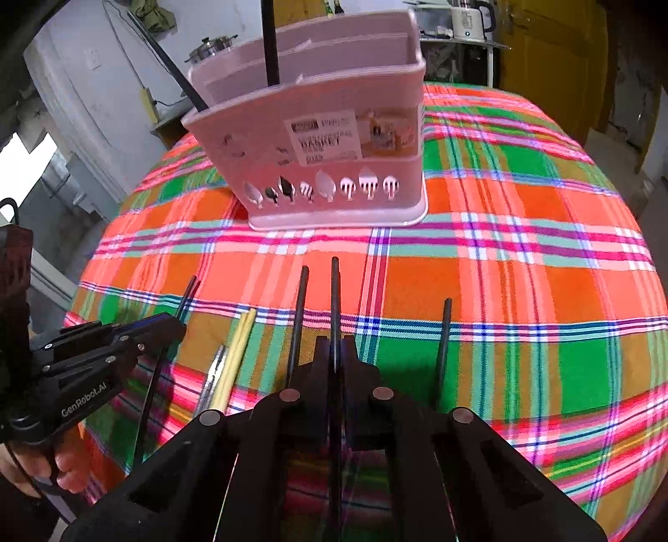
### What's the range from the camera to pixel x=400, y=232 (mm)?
169 mm.

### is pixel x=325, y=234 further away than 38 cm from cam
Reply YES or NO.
NO.

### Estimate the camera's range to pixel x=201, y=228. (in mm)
223 mm.

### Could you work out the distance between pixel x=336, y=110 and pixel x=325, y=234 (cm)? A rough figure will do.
9 cm.

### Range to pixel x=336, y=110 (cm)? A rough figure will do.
11 cm.

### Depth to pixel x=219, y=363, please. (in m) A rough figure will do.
0.15 m.

